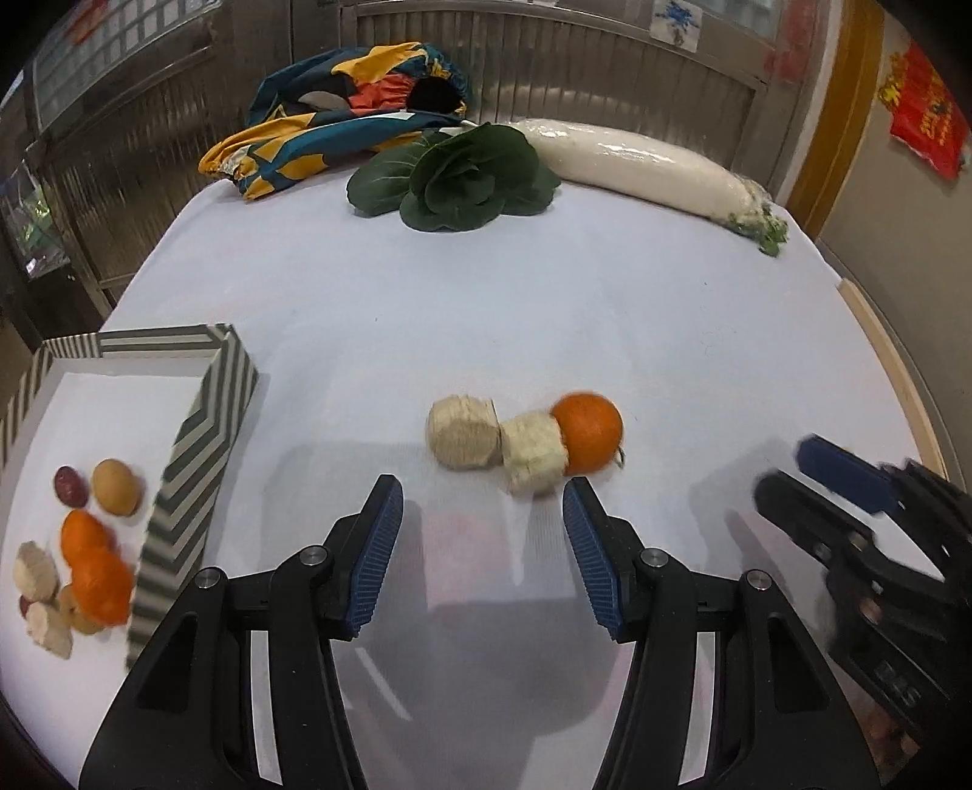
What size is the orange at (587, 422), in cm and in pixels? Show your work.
Physical size ≈ 3.0 cm
Opposite edges: (580, 392), (600, 470)
Size in pixels = √((600 − 580)² + (470 − 392)²) = 81 px
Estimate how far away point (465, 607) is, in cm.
11.4
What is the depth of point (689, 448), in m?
0.157
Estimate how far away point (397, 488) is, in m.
0.116
